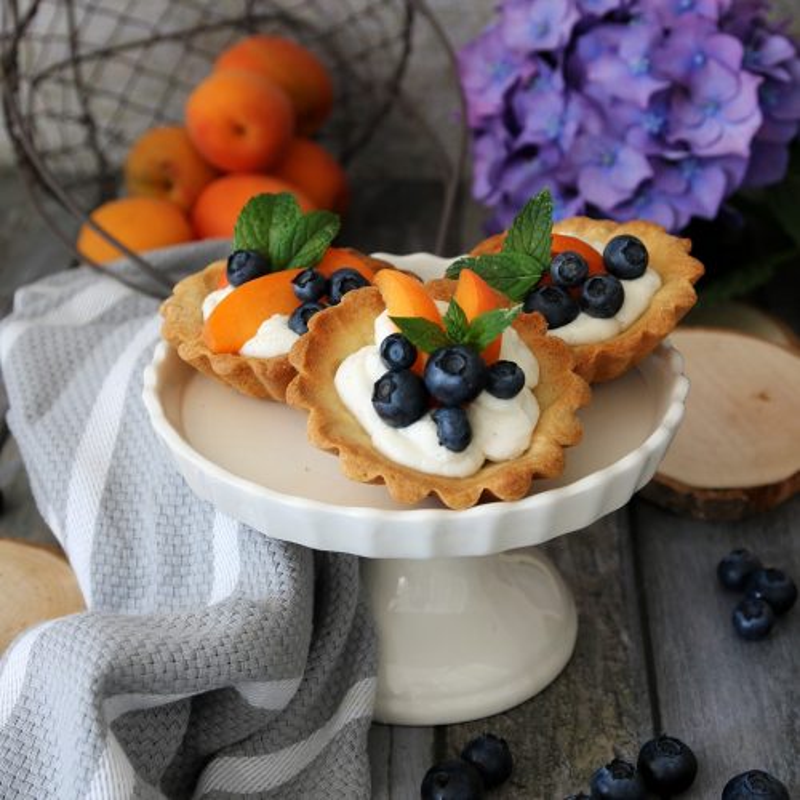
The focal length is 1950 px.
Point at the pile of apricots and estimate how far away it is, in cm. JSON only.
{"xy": [228, 151], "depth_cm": 94.7}
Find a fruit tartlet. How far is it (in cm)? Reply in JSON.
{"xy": [437, 389], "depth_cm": 60.6}
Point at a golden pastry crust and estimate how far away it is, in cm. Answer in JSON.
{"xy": [408, 480], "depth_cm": 60.8}
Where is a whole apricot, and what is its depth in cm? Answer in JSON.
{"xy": [232, 202], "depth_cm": 93.9}
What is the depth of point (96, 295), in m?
0.88
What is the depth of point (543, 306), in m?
0.66
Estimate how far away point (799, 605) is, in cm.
75.1
